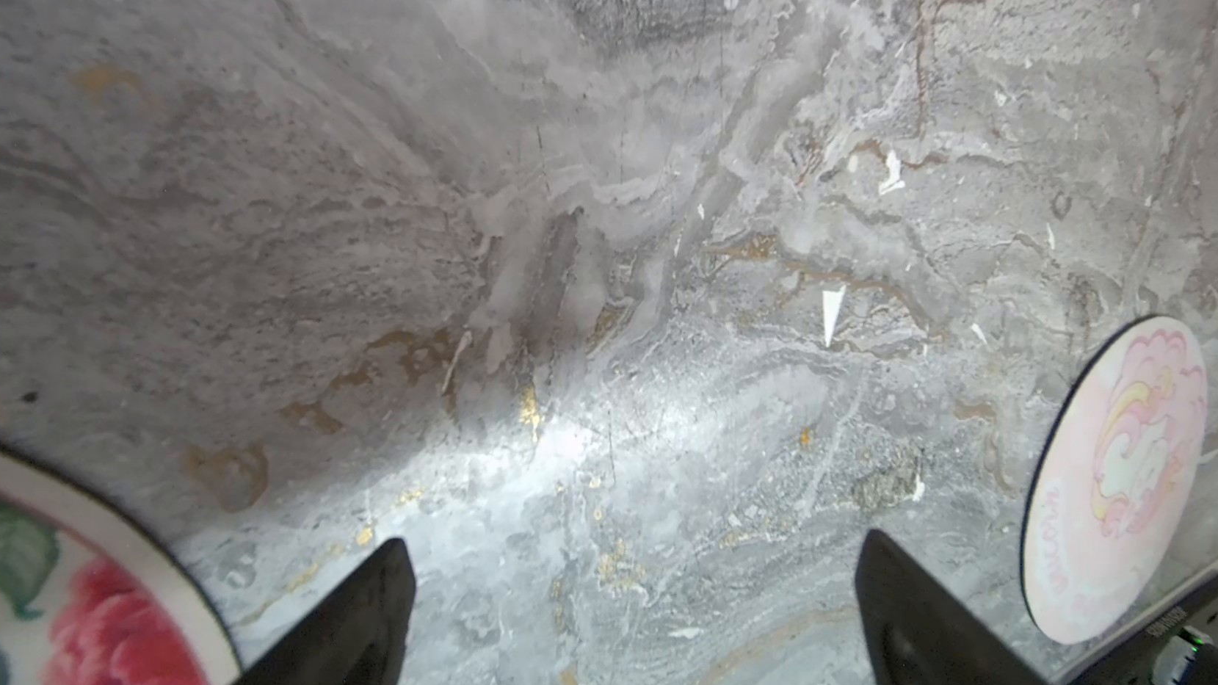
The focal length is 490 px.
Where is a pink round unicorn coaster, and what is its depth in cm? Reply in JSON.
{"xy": [1114, 476], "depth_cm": 26.3}
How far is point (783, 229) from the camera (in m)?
0.15
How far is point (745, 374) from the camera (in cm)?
15.5
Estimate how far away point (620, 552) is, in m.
0.15
